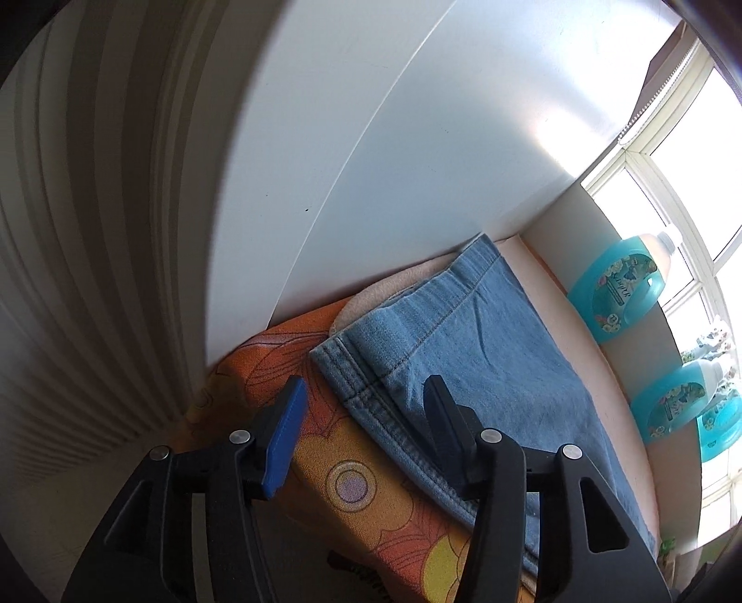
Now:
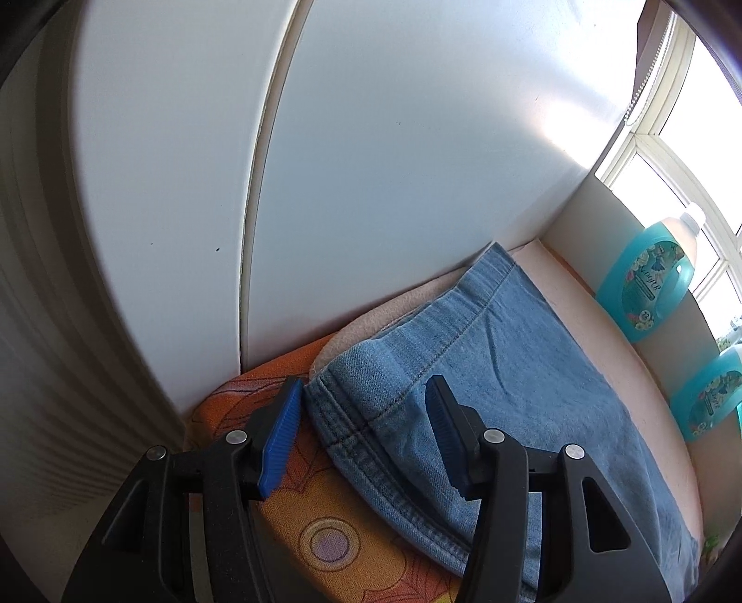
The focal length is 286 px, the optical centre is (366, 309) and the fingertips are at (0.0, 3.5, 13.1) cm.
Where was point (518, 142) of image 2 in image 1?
[515, 147]
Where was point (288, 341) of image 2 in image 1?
[313, 299]
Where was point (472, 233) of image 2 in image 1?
[464, 223]
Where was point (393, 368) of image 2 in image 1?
[400, 332]
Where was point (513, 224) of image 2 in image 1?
[500, 219]
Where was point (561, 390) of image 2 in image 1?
[534, 369]
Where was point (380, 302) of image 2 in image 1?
[386, 274]
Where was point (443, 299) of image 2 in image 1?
[439, 278]
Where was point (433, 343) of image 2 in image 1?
[432, 314]
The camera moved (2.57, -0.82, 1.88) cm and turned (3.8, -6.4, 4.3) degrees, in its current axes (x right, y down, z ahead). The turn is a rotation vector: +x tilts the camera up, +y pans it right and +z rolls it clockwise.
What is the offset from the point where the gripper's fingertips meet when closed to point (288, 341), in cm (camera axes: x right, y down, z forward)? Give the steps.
Same point in image 1: (313, 299)
Lens distortion: small
Corrected for the turn = (313, 299) rotated by (-3.8, 6.4, -4.3) degrees = (346, 321)
Shift in x = 346 - 288 = 58 px
Pixels from centre = 346 - 366 = -20 px
Depth = (focal length * move right - pixels from centre * move ahead) / shift = (286 * 2.57 - (-20) * 1.88) / 58 = (735.02 - (-37.6)) / 58 = 772.62 / 58 = 13.3 cm
Right of the camera = (x - centre x) * depth / focal length = (288 - 366) * 13.3 / 286 = -3.6 cm
Down from the camera = (y - centre y) * depth / focal length = (341 - 309) * 13.3 / 286 = 1.5 cm
Offset = (right, down, depth) - fingertips = (-3.6, 1.5, 13.3) - (0.0, 3.5, 13.1) = (-3.6, -2.0, 0.2) cm
Between the fingers? no
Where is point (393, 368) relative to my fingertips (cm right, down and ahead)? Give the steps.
Same point in image 1: (400, 332)
Lens distortion: small
Corrected for the turn = (400, 332) rotated by (-3.8, 6.4, -4.3) degrees = (436, 348)
Shift in x = 436 - 393 = 43 px
Pixels from centre = 436 - 366 = 70 px
Depth = (focal length * move right - pixels from centre * move ahead) / shift = (286 * 2.57 - 70 * 1.88) / 43 = (735.02 - 131.6) / 43 = 603.42 / 43 = 14.0 cm
Right of the camera = (x - centre x) * depth / focal length = (393 - 366) * 14.0 / 286 = 1.3 cm
Down from the camera = (y - centre y) * depth / focal length = (368 - 309) * 14.0 / 286 = 2.9 cm
Offset = (right, down, depth) - fingertips = (1.3, 2.9, 14.0) - (0.0, 3.5, 13.1) = (1.3, -0.6, 0.9) cm
Between the fingers? maybe
